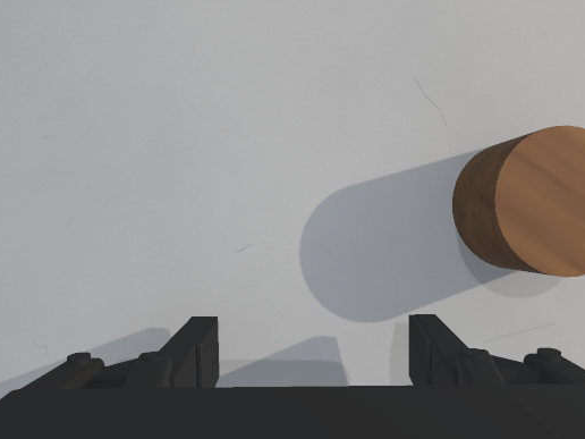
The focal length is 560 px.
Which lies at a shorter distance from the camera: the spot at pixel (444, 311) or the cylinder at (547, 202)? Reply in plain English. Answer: Of the spot at pixel (444, 311) and the cylinder at (547, 202), the shallower in depth is the cylinder at (547, 202).
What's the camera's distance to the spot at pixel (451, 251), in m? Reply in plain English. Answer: The spot at pixel (451, 251) lies at roughly 0.168 meters from the camera.
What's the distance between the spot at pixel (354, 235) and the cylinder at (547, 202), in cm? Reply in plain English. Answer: The real-world distance between the spot at pixel (354, 235) and the cylinder at (547, 202) is approximately 5.4 centimeters.
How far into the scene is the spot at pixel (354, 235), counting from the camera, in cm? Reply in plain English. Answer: The distance from the camera to the spot at pixel (354, 235) is 16.5 centimeters.
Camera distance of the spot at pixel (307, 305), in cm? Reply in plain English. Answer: From where the picture was taken, the spot at pixel (307, 305) is about 16.4 centimeters away.
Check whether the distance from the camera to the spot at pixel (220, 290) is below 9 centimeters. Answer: No
